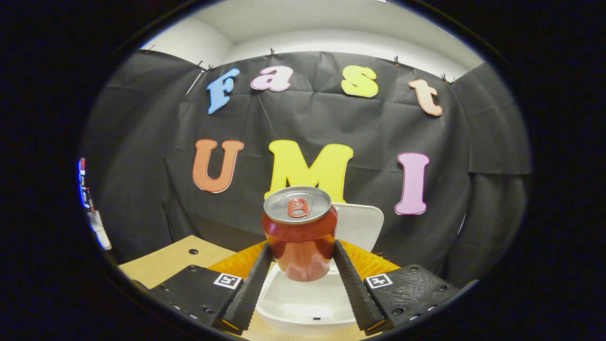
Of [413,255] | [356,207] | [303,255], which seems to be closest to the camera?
[303,255]

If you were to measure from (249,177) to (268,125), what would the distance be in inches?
10.88

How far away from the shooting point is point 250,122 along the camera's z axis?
0.647 meters

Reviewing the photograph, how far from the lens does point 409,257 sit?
0.524m

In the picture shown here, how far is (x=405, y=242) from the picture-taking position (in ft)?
1.737

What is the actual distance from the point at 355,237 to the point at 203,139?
0.842m

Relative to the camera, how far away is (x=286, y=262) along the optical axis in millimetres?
117

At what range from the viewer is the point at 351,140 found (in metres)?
0.585

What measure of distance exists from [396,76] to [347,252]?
0.938m

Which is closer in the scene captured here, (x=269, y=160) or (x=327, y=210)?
(x=327, y=210)

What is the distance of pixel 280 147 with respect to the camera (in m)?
0.616

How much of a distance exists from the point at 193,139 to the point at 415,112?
1182 millimetres

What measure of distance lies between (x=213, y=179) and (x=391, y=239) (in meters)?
0.889

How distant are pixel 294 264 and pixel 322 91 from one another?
0.750m

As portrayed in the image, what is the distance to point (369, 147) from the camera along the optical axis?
22.55 inches

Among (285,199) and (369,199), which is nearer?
(285,199)

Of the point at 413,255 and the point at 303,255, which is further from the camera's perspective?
the point at 413,255

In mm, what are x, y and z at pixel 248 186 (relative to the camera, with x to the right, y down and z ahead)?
(-246, 49, 627)

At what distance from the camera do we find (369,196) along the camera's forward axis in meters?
0.560

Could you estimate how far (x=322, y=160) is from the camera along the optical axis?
23.35 inches

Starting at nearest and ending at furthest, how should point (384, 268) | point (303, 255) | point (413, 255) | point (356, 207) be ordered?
1. point (384, 268)
2. point (303, 255)
3. point (356, 207)
4. point (413, 255)

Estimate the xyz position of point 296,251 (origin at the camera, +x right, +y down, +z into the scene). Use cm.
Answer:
(-0.7, 6.6, 10.5)

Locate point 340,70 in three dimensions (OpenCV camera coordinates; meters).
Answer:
(0.189, -0.638, 0.598)
